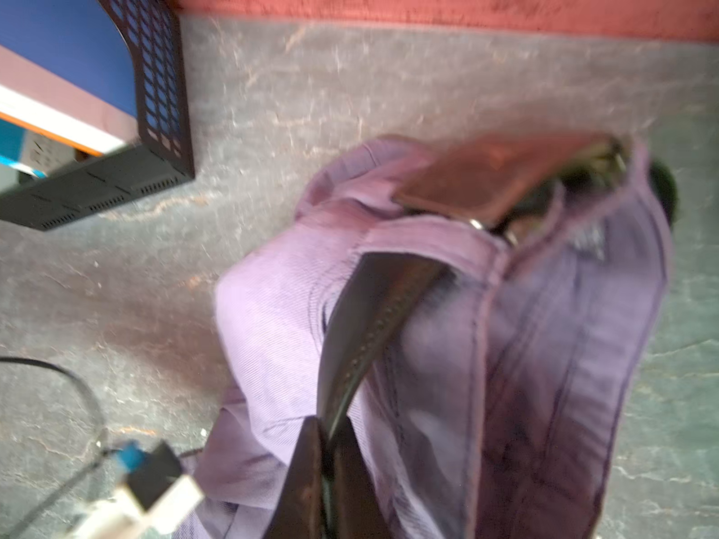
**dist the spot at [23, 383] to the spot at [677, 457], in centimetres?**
71.1 centimetres

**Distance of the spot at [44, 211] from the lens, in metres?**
0.352 metres

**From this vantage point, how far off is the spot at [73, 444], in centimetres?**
33.5 centimetres

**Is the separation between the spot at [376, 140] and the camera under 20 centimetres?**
no

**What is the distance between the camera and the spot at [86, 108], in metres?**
0.286 metres

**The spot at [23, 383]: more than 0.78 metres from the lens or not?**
no

